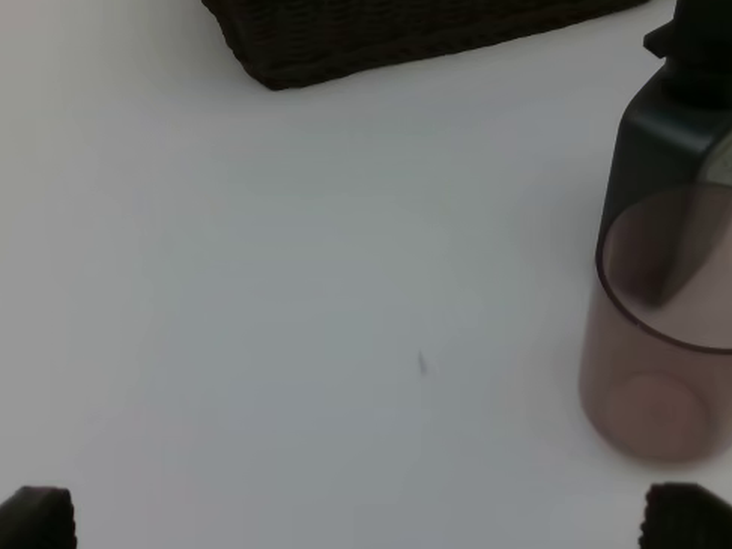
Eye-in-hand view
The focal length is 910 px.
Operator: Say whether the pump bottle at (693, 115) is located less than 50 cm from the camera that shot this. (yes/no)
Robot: Yes
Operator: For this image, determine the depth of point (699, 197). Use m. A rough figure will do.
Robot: 0.33
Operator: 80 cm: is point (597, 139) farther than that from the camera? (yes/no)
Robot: No
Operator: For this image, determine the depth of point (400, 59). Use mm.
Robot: 511
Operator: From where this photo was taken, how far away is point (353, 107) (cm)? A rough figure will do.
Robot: 49
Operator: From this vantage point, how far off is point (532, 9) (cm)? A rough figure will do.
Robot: 51
